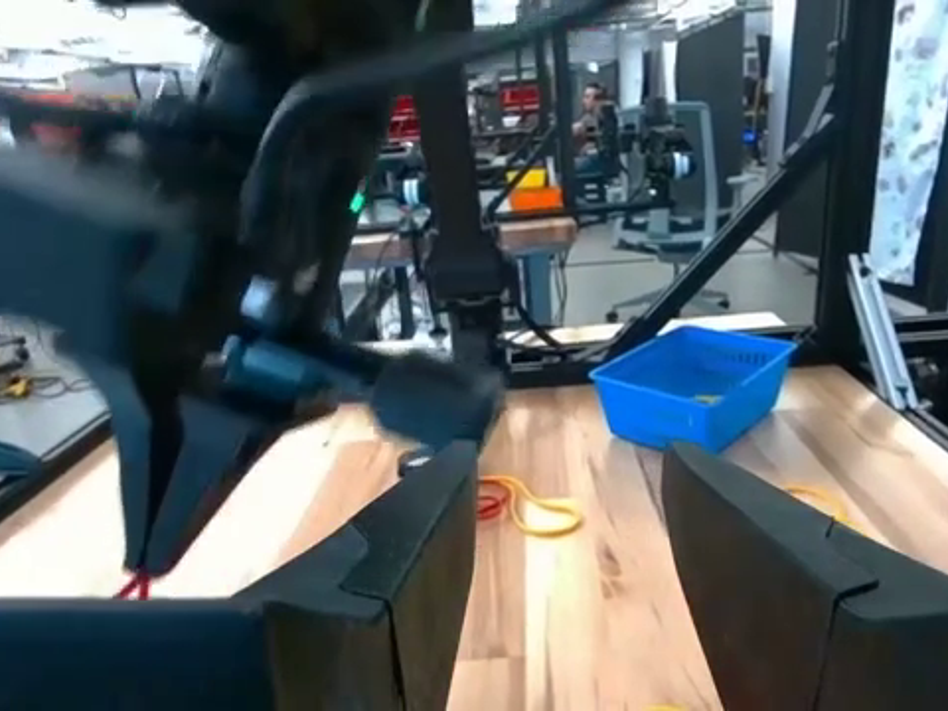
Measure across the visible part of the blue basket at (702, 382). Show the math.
True size ≈ 15.3 cm
Edges: (594, 382), (776, 393)
Size in the image = √((776 − 594)² + (393 − 382)²) = 182 px
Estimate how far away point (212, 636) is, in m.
0.035
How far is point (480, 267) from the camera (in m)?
0.587
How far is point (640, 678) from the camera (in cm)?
30.9
